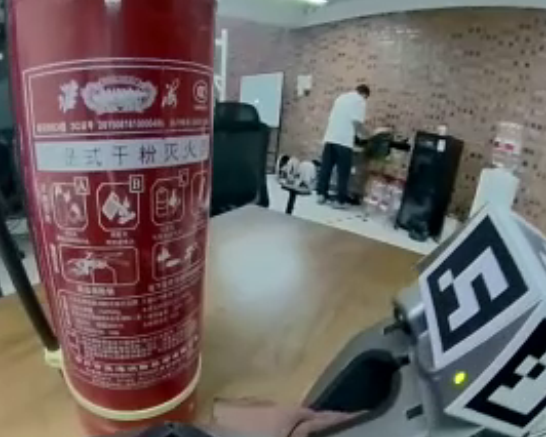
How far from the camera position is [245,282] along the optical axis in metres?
0.563

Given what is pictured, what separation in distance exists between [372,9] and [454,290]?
187.33 inches

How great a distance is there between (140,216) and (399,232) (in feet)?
11.640

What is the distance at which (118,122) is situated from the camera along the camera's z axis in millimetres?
133

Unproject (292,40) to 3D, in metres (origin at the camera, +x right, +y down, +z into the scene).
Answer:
(0.446, -2.933, 5.006)

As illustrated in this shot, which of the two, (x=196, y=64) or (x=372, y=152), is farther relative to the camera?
(x=372, y=152)

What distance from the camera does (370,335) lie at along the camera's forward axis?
22.5 centimetres

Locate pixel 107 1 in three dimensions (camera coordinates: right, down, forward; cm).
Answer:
(-6.6, -10.3, 11.4)

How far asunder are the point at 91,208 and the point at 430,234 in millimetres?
3716

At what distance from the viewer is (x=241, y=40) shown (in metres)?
4.967

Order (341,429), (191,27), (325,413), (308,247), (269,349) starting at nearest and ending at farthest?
(191,27), (341,429), (325,413), (269,349), (308,247)

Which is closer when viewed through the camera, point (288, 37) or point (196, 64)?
point (196, 64)

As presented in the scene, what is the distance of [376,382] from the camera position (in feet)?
0.734

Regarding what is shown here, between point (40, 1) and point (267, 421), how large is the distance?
287 mm

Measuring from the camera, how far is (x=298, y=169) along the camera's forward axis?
485.0 centimetres

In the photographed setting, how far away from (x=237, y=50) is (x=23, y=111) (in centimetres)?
565.9

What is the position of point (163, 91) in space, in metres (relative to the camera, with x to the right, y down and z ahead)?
(-0.050, -0.064, 0.142)

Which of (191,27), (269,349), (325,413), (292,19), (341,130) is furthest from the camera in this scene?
(292,19)

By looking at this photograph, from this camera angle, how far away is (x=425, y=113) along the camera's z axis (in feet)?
11.824

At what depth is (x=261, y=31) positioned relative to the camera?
16.622 ft

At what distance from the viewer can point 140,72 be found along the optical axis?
0.132 metres

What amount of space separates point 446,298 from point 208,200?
5.87 inches

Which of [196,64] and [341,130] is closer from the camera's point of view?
[196,64]
